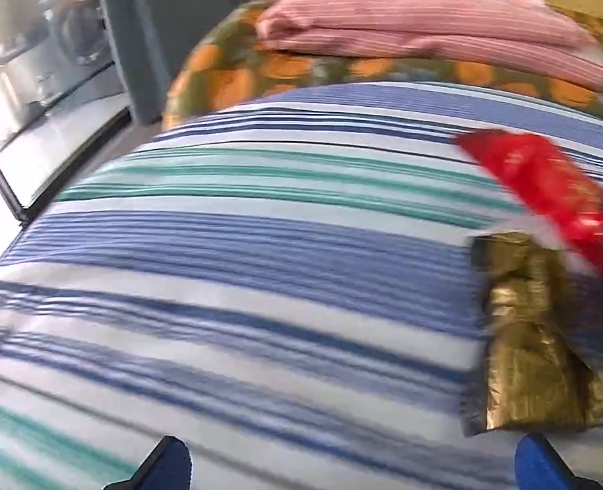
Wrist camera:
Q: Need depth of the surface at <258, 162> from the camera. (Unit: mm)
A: 249 mm
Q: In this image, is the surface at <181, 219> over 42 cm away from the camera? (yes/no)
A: no
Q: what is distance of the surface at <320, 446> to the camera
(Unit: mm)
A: 118 mm
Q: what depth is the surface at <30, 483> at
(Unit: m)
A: 0.117 m
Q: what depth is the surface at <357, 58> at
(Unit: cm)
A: 37.6 cm
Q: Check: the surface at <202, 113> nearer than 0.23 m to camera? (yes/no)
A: no
